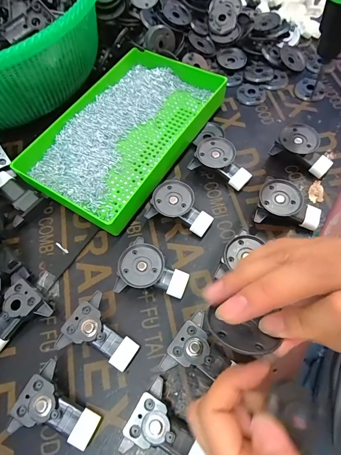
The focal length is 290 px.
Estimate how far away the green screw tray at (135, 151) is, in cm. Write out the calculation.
Edge pixels: (176, 60), (62, 205)
True span ≈ 23.0 cm
Span in pixels = √((176 − 62)² + (205 − 60)²) = 184 px
Distance = focal length × true span ÷ span in pixels = 290 × 23.0 ÷ 184 = 36.2 cm
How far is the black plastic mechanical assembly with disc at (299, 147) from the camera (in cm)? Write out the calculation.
Edge pixels: (278, 137), (333, 164)
True span ≈ 7.1 cm
Span in pixels = √((333 − 278)² + (164 − 137)²) = 61 px
Distance = focal length × true span ÷ span in pixels = 290 × 7.1 ÷ 61 = 33.8 cm
